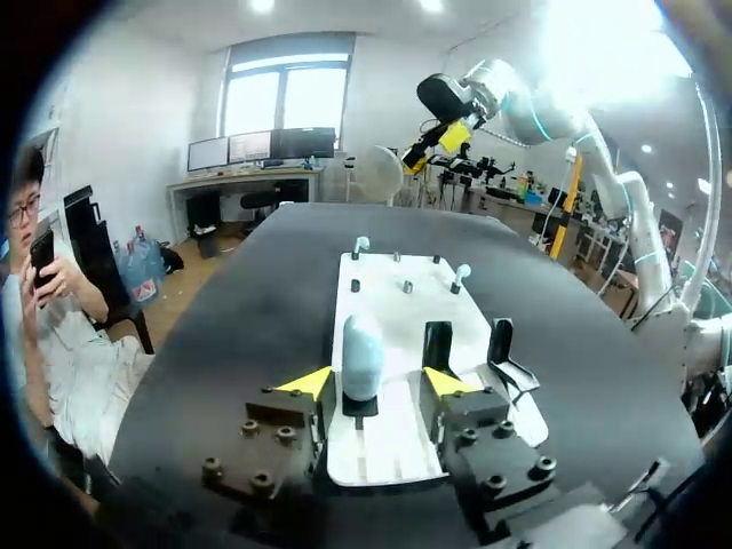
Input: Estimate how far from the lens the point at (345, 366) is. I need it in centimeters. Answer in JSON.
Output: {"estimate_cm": 12.2}
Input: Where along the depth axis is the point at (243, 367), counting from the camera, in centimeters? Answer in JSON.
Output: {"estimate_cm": 16.4}
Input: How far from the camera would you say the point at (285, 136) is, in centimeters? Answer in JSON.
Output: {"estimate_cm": 196.0}
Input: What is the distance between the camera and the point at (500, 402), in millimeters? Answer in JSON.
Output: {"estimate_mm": 71}
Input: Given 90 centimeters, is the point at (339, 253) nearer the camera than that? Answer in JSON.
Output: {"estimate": true}
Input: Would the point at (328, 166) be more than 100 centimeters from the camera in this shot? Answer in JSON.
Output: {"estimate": true}
